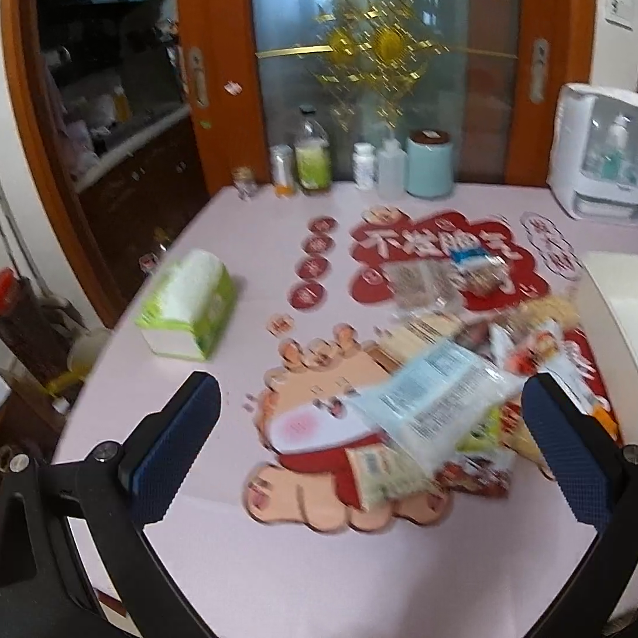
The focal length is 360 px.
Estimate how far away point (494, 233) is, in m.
0.668
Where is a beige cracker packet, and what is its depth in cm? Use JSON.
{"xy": [387, 475], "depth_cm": 31.1}
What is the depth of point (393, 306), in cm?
51.9
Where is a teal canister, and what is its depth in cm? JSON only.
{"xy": [429, 150], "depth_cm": 70.8}
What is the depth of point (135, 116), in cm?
144.7
